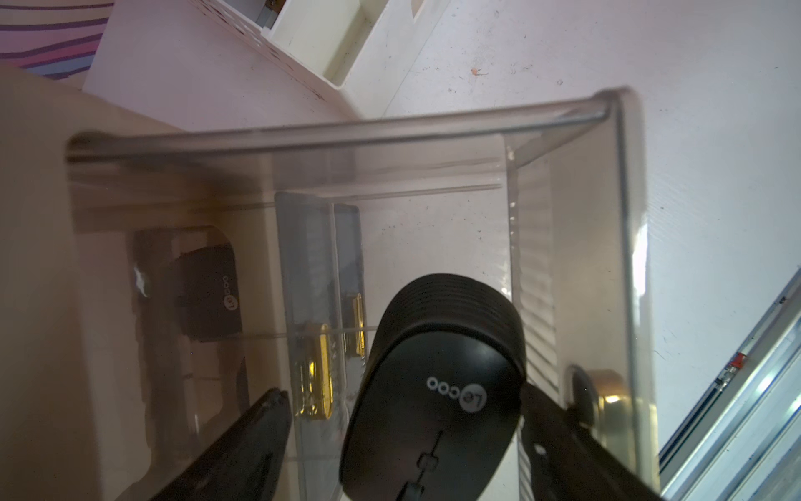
For alignment with the small black oval mouse at 432,425, is a rightward move of the end effector required?
A) Yes
B) No
A
Vertical misalignment, gripper frame, to the small black oval mouse at 432,425: how much and which way? I need it in centimetres.
Down by 0.8 cm
